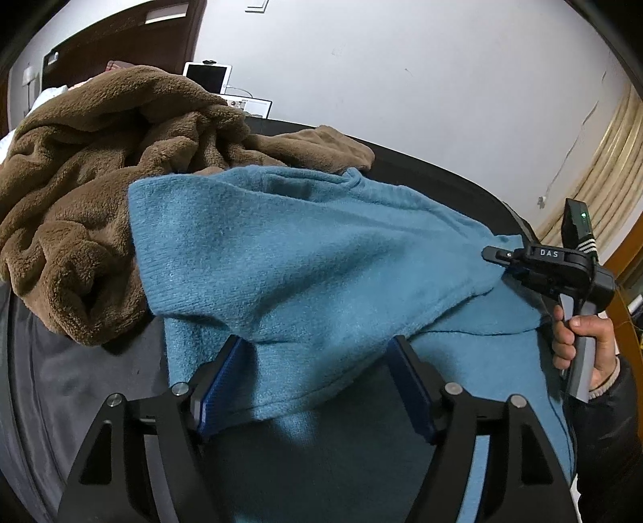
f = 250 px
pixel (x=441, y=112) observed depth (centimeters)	75
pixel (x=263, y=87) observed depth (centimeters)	78
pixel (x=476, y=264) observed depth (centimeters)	24
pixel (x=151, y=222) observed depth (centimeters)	9
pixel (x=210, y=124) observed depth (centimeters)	17
